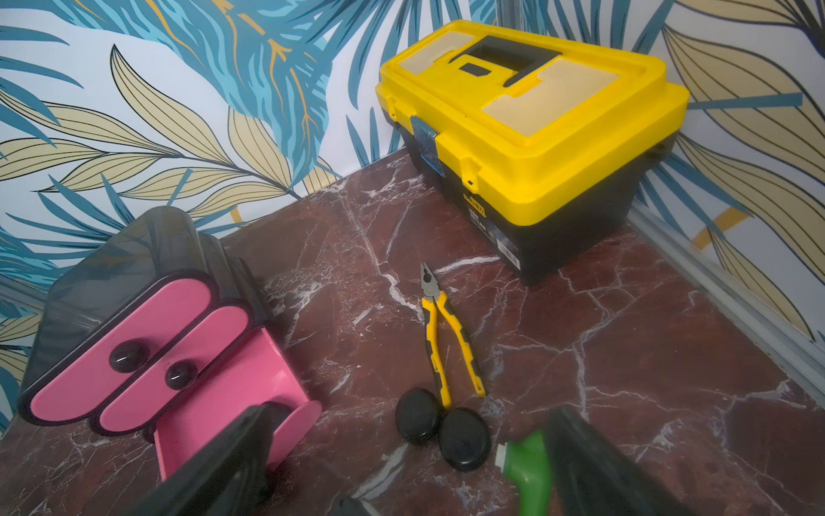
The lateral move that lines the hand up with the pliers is 0.034 metres to the right.
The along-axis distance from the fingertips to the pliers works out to 0.248 metres.
